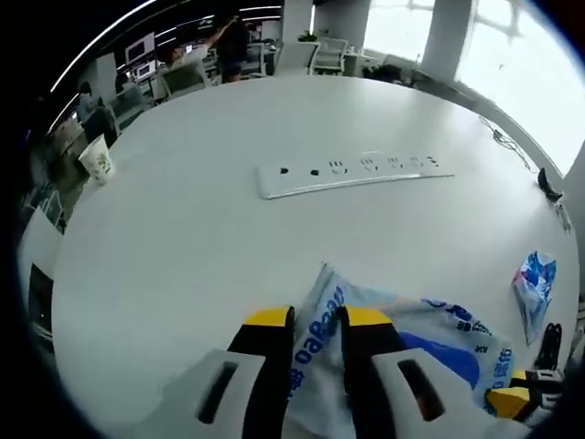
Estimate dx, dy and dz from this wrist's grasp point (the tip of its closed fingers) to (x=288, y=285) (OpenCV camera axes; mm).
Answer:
(-14, -6, 12)

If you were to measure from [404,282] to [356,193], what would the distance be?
101mm

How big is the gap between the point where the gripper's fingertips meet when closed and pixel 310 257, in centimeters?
3.7

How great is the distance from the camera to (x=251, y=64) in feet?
5.49

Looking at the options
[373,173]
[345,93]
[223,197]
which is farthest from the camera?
[345,93]

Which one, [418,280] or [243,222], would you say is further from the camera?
[243,222]

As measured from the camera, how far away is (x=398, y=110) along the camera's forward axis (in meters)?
0.38

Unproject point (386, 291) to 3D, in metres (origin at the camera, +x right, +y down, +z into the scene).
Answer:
(0.059, 0.051, 0.136)

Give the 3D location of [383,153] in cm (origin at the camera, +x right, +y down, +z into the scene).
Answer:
(10.3, -10.1, 24.6)

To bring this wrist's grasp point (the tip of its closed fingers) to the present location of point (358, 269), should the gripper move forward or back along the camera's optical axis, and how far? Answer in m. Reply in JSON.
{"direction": "forward", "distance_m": 0.023}

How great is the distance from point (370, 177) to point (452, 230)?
11.4 cm

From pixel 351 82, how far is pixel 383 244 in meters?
0.61

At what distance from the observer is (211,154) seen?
0.23 m

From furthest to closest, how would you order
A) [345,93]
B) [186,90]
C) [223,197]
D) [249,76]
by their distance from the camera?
[249,76] > [186,90] > [345,93] > [223,197]

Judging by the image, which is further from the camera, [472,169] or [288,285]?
[472,169]

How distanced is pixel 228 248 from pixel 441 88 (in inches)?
97.78

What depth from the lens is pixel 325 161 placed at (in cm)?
22.3

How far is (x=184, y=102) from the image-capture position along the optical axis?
39.5 cm

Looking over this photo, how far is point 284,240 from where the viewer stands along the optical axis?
0.519ft

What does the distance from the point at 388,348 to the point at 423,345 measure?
0.07 m

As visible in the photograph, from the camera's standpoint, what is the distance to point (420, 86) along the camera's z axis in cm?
165.3

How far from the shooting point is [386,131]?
29.3 centimetres

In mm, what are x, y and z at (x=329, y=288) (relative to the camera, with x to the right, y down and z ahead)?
(13, 44, 130)

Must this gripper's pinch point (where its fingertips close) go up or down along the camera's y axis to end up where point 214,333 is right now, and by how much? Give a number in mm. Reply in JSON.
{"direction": "down", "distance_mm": 27}

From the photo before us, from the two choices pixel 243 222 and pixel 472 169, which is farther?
pixel 472 169

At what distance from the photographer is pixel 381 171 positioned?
221 millimetres
